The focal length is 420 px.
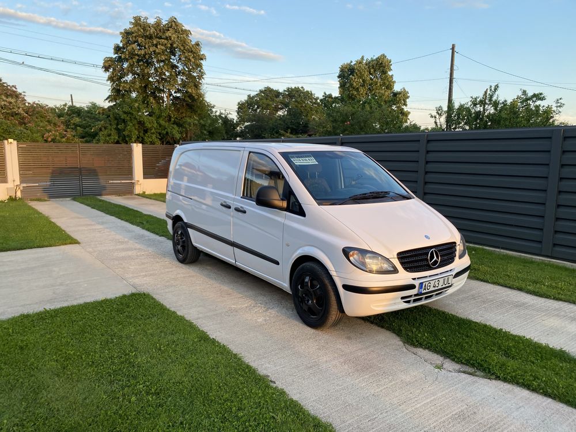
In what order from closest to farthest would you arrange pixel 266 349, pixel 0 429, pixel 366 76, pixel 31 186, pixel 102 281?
1. pixel 0 429
2. pixel 266 349
3. pixel 102 281
4. pixel 31 186
5. pixel 366 76

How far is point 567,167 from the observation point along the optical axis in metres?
6.35

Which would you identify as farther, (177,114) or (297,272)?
(177,114)

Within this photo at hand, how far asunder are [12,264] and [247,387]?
5329 millimetres

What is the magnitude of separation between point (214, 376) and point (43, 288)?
3390 mm

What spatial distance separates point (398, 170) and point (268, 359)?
6.22 meters

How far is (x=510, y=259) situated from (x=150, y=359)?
5785 millimetres

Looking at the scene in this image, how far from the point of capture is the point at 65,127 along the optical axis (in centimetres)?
4144

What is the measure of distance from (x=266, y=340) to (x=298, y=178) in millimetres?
1716

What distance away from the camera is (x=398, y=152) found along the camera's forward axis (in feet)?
28.9

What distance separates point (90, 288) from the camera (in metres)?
5.44

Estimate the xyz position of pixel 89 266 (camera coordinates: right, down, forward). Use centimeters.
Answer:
(-304, 78, 647)

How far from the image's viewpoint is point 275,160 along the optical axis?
4.86m

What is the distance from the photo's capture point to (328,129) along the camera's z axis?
2606 centimetres

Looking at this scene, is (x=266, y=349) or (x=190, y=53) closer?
(x=266, y=349)

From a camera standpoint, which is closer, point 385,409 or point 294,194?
point 385,409

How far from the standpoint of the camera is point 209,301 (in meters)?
5.03

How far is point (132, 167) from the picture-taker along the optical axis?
1780 cm

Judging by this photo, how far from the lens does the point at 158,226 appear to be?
9.88 meters

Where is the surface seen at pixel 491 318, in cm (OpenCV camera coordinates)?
(217, 110, 451)

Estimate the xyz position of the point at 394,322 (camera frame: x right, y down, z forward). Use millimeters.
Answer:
(1109, 1109, 4410)

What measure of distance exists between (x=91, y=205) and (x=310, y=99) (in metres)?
52.0

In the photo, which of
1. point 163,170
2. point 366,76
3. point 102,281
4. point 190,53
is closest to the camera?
point 102,281
